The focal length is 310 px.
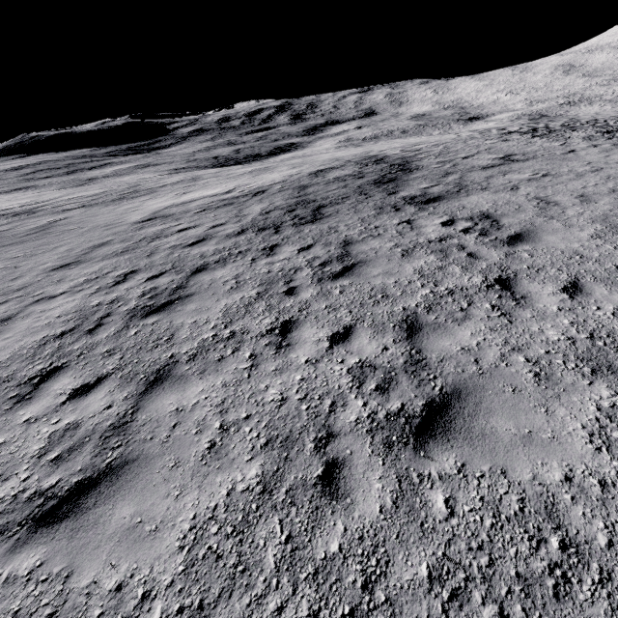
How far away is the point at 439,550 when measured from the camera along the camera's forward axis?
256 centimetres

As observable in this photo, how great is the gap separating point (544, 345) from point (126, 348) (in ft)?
22.2

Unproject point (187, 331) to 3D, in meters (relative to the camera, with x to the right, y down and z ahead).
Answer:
(-2.29, 0.43, 5.83)

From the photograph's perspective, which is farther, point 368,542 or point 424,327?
point 424,327

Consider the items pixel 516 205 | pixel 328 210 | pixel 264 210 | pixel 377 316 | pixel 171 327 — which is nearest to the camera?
pixel 377 316

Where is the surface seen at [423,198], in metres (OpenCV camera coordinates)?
(4.13, -3.99, 11.14)

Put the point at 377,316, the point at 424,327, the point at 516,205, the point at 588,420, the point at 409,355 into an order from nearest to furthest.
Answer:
the point at 588,420 → the point at 409,355 → the point at 424,327 → the point at 377,316 → the point at 516,205

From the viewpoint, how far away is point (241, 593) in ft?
8.20

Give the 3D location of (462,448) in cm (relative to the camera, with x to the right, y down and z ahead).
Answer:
(161, 147, 325)

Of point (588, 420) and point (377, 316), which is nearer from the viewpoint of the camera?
point (588, 420)

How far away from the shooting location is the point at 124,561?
110 inches

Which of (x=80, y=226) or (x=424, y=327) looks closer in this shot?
(x=424, y=327)

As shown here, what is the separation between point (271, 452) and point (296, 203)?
11.3 metres

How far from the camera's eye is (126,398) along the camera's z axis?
4547mm

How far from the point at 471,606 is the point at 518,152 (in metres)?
20.4

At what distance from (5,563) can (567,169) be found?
17.6m

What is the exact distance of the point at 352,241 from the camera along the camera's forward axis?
8.51m

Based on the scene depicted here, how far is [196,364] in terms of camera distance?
4.98 metres

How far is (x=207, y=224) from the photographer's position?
39.3ft

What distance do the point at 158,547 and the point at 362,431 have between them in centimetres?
227

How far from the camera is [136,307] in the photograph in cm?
695

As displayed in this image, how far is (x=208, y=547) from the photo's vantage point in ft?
9.07

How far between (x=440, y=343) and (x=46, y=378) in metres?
6.47
